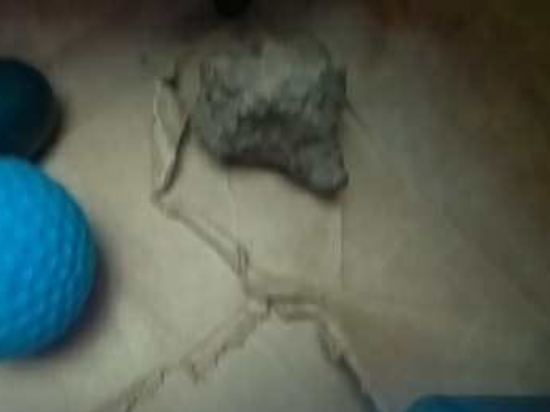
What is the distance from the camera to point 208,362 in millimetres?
118

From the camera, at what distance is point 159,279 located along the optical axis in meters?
0.123

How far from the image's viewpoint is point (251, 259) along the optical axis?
12.9 centimetres

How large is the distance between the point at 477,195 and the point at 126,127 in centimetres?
9.3

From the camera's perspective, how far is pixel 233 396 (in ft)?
0.382

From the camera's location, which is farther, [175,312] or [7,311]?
[175,312]

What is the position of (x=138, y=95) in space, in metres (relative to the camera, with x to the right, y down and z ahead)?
(-0.035, -0.029, 0.138)

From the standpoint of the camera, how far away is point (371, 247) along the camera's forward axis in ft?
0.449

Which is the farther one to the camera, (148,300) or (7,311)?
(148,300)

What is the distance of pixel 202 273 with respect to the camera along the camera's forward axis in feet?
0.411

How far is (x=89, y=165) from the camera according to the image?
5.07 inches

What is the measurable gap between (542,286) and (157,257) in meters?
0.097

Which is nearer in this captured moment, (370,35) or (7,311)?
(7,311)

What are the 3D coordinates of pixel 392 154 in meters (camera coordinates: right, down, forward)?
(0.031, -0.013, 0.147)

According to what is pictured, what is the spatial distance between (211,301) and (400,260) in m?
0.049

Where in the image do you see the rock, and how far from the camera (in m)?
(271, 111), 0.117 m

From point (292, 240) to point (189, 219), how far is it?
0.026m

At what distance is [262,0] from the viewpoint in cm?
14.4
